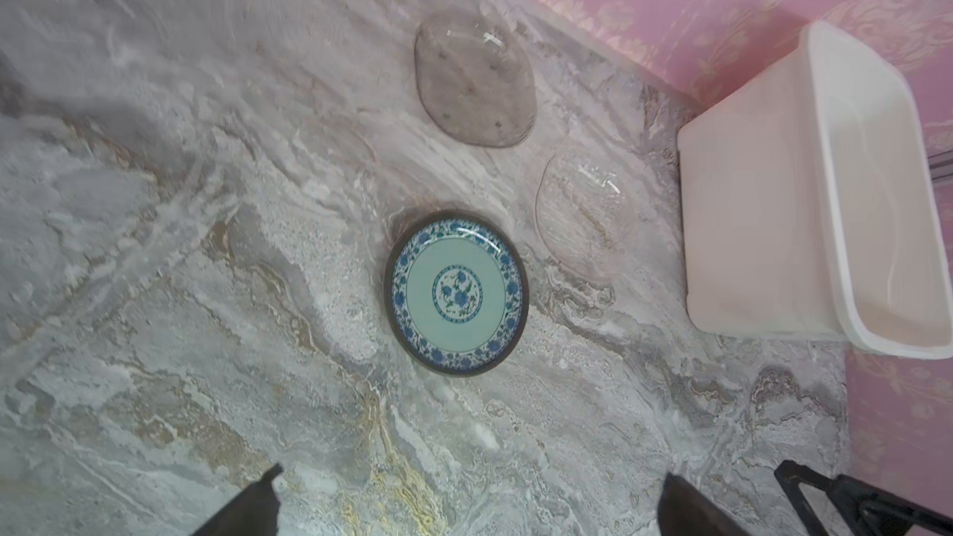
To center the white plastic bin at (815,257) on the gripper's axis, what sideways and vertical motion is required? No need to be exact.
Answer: The gripper should go 34 centimeters to the right and 7 centimeters down.
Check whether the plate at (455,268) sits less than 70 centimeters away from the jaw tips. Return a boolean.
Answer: True
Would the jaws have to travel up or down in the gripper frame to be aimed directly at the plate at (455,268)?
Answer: For pointing at the plate at (455,268), the required vertical shift in the gripper's own frame is down.
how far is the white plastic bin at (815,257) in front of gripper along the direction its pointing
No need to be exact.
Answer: 28 centimeters.
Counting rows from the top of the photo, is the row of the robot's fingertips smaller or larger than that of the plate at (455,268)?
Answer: The row number is larger for the robot's fingertips.
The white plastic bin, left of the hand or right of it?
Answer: Right for the white plastic bin.
